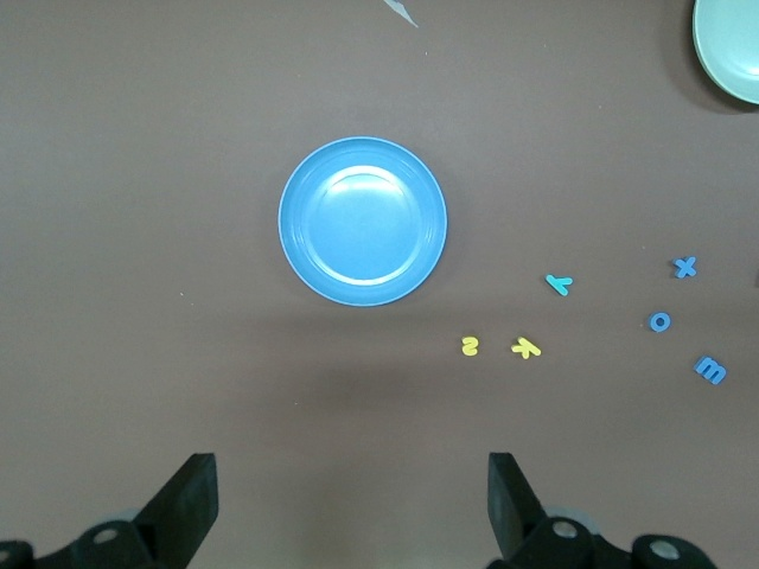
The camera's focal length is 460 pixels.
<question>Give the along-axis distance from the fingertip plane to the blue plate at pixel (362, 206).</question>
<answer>40.1 cm</answer>
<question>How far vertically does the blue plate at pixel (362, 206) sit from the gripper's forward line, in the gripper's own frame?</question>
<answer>12.7 cm up</answer>
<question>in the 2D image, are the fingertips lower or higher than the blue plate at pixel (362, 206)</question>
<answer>lower</answer>
